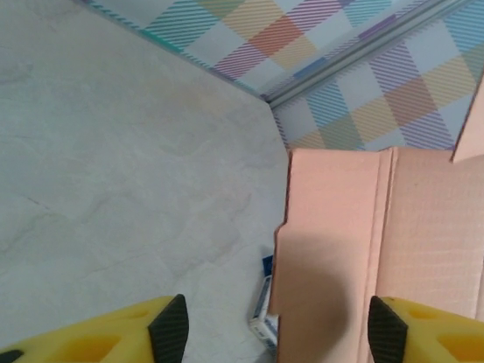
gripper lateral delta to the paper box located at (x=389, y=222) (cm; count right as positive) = 3.5
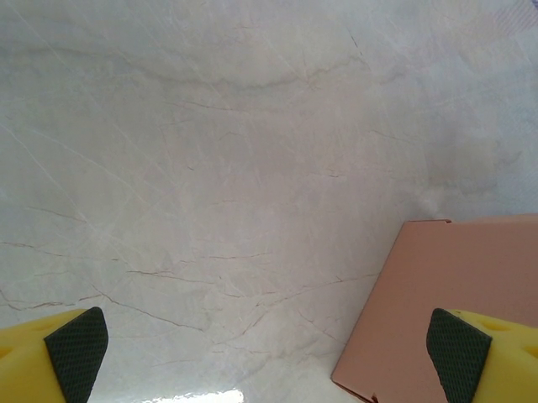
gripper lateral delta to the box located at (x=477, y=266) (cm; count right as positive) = 13.7
